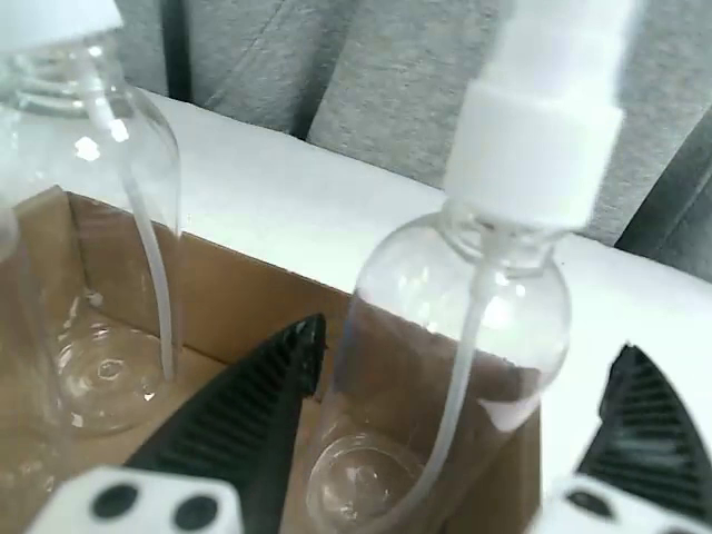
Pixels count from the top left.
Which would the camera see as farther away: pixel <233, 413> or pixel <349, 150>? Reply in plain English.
Pixel <349, 150>, by depth.
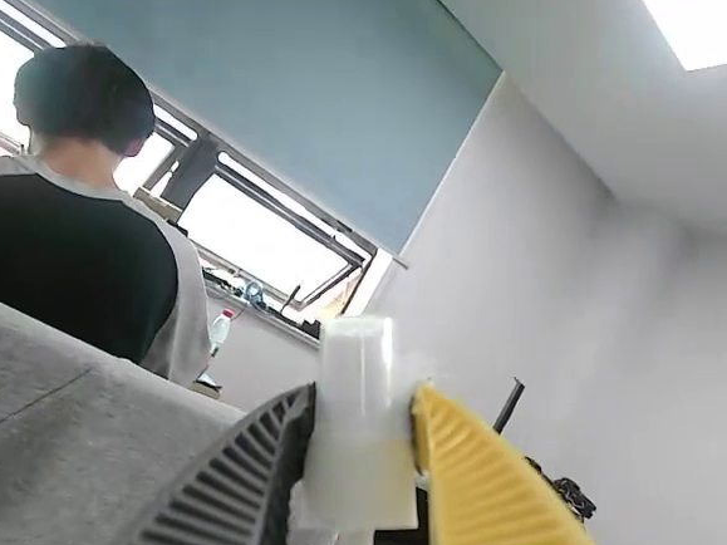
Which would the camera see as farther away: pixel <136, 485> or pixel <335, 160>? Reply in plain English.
Pixel <335, 160>, by depth.
